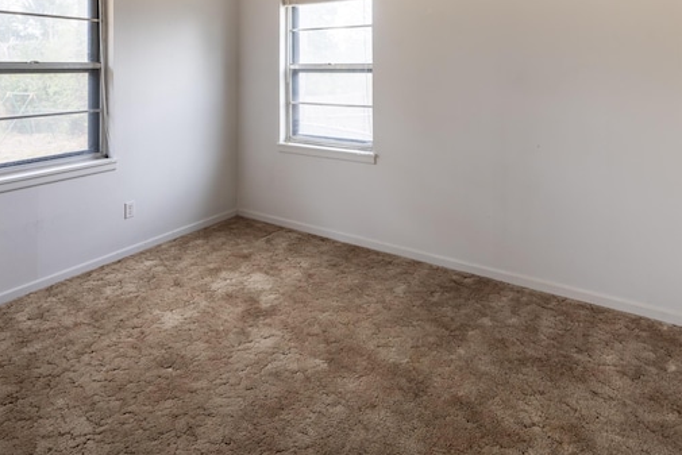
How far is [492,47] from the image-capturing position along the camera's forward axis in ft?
11.2

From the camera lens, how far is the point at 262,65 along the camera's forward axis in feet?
15.2

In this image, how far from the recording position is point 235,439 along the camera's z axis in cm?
202

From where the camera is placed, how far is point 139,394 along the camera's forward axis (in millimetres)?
2302

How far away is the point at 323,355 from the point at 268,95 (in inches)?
109

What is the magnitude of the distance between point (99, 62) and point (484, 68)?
269 centimetres

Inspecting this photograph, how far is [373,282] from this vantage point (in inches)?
141

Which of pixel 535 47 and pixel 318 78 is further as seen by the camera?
pixel 318 78

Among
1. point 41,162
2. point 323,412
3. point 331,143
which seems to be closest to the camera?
point 323,412

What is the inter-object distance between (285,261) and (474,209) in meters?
1.45

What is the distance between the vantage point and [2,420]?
82.7 inches

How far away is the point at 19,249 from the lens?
3.24 meters

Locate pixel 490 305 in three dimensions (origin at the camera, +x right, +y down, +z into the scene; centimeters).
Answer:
(93, 49, 324)

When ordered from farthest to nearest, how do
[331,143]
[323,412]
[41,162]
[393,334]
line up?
[331,143], [41,162], [393,334], [323,412]

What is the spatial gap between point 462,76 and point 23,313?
10.3ft

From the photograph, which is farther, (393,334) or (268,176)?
(268,176)

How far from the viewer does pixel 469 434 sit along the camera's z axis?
2.06 m

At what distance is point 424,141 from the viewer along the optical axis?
3822mm

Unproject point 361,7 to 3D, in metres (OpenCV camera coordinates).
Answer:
(0.16, -1.74, 4.06)

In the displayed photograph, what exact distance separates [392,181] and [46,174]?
7.92 ft

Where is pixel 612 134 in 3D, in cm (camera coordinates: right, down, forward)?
(160, -55, 305)

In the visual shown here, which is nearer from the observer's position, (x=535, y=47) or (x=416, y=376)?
(x=416, y=376)

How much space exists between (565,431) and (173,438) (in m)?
1.54
